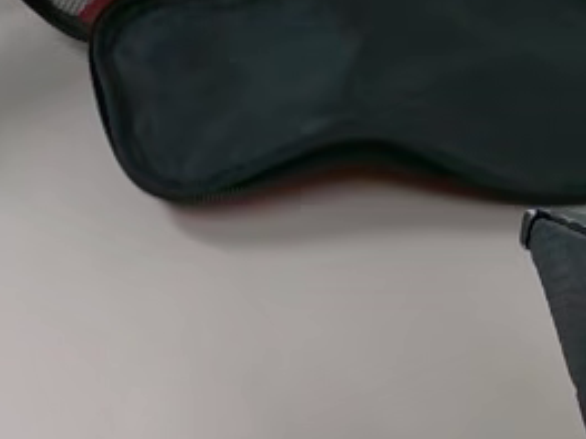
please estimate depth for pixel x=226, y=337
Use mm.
300
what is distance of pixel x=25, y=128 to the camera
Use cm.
38.4
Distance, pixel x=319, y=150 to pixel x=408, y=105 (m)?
0.060
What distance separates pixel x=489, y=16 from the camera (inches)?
16.6
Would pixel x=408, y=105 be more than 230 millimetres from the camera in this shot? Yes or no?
yes
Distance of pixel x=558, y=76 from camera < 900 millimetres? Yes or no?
yes
